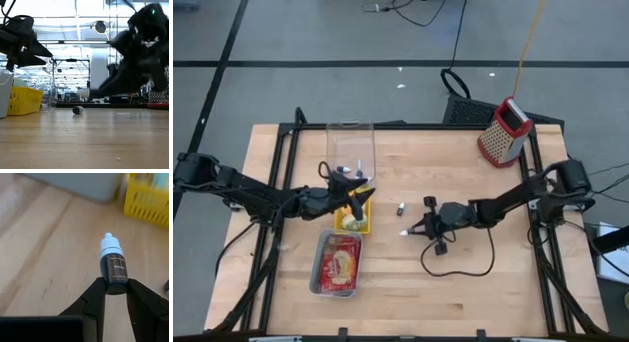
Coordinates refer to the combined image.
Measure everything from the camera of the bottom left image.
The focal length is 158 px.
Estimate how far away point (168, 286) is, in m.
0.17
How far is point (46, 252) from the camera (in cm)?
17.1
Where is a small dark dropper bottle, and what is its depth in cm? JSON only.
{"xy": [113, 265], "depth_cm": 10.2}
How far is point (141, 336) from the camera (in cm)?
7.5
